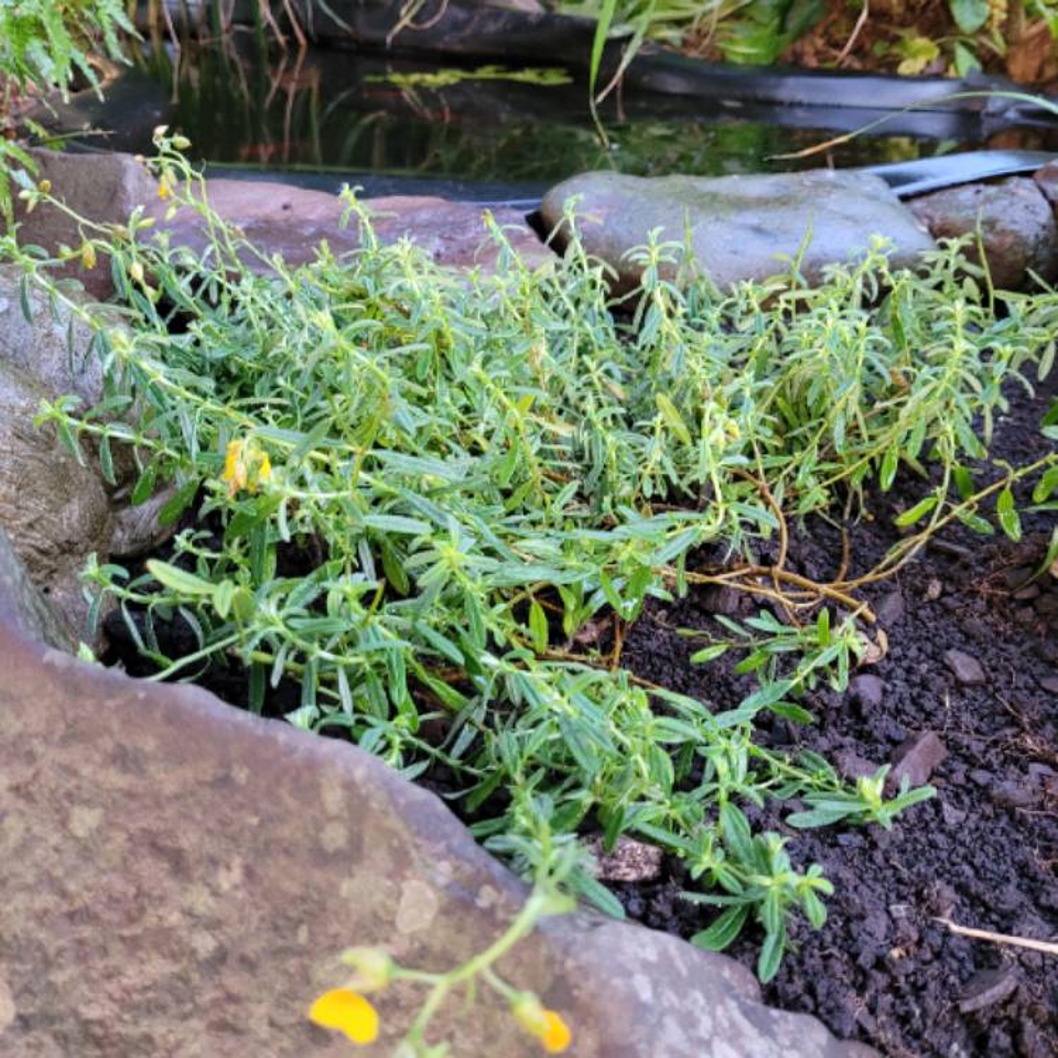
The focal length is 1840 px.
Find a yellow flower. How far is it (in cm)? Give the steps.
Position in the image: (346, 1014)
Edges: (315, 1002), (377, 1030)
Apparent size = √((377 - 315)² + (1030 - 1002)²) = 68 px
Actual size ≈ 1.7 cm
Distance from the camera = focal length · actual size / apparent size = 1840 · 1.7 / 68 = 46.0 cm
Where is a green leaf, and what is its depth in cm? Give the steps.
Position in the image: (821, 816)
Edges: (786, 823), (859, 809)
Apparent size = √((859 - 786)² + (823 - 809)²) = 74 px
Actual size ≈ 2.7 cm
Distance from the camera = focal length · actual size / apparent size = 1840 · 2.7 / 74 = 67.1 cm
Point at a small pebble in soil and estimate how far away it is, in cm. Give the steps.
Position in the image: (625, 861)
Edges: (591, 854), (660, 865)
Apparent size = √((660 - 591)² + (865 - 854)²) = 70 px
Actual size ≈ 2.5 cm
Distance from the camera = focal length · actual size / apparent size = 1840 · 2.5 / 70 = 65.7 cm
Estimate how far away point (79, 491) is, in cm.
77.5
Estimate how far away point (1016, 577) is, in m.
0.829
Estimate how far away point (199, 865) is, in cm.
58.0
